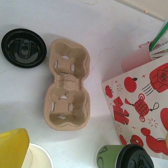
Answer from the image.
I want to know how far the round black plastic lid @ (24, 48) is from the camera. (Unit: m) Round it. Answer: 0.33 m
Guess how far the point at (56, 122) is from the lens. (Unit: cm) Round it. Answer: 30 cm
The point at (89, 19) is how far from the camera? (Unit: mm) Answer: 458 mm
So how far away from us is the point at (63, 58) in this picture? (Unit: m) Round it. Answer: 0.37 m
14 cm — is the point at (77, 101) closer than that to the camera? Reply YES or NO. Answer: NO
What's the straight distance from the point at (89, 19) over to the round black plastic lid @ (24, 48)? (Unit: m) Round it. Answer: 0.24 m
